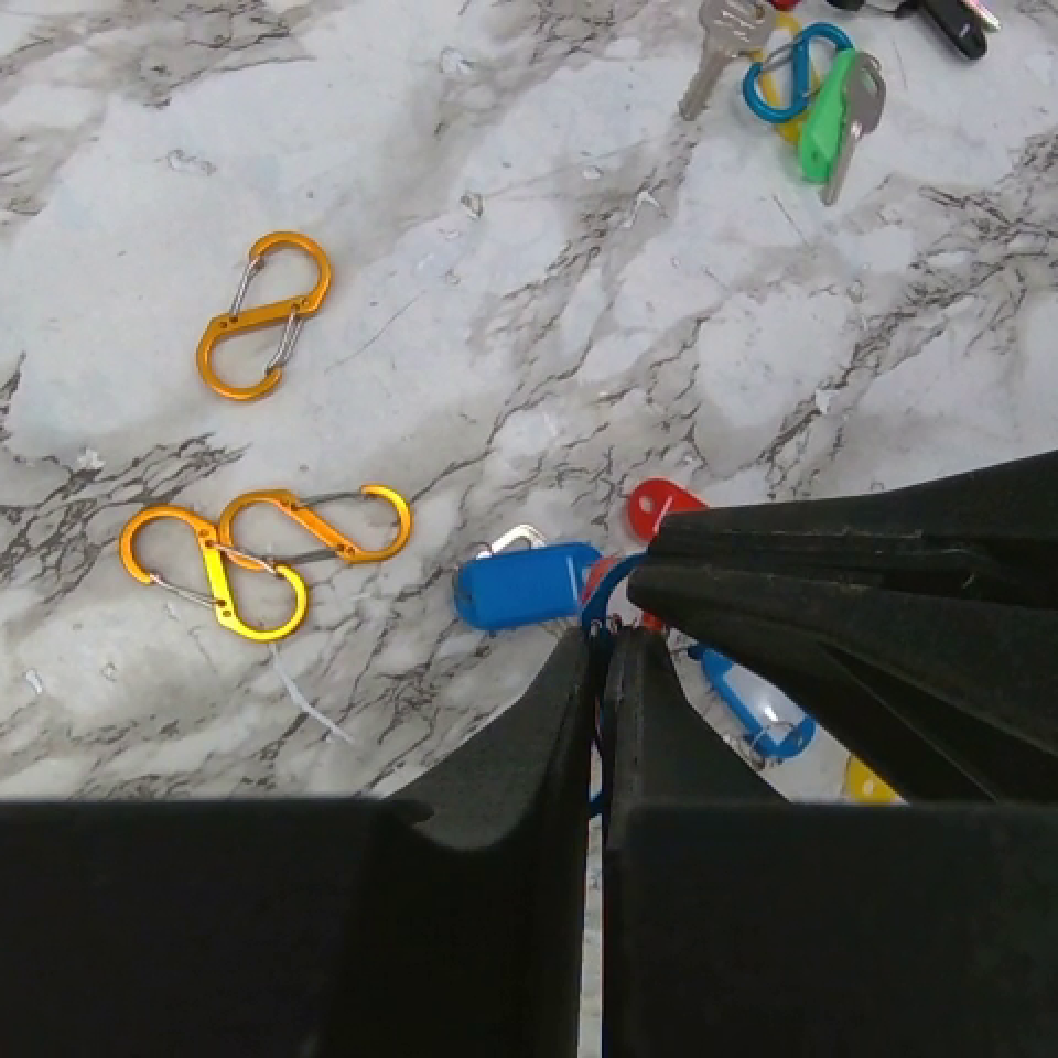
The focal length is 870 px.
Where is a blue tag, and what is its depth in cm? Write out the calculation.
Position in the image: (779, 726)
Opposite edges: (695, 655), (800, 750)
Span in pixels = sqrt((800 - 695)^2 + (750 - 655)^2) = 142 px
Real span ≈ 4.7 cm
Depth = focal length * real span / span in pixels = 870 * 4.7 / 142 = 28.8 cm
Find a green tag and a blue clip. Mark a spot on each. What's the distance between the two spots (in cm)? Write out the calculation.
Green tag: pixel (823, 133), depth ≈ 30.2 cm
Blue clip: pixel (514, 589), depth ≈ 25.8 cm
Difference in the image plane ≈ 18.7 cm
Depth difference = 30.2 - 25.8 = 4.4 cm
Total distance = sqrt(difference in the image plane^2 + depth difference^2) = sqrt(18.7^2 + 4.4^2) = 19.2 cm
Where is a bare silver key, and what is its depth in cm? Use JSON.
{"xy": [743, 34], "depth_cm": 29.9}
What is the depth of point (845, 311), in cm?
30.9
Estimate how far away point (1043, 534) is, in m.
0.095
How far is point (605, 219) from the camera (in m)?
0.281
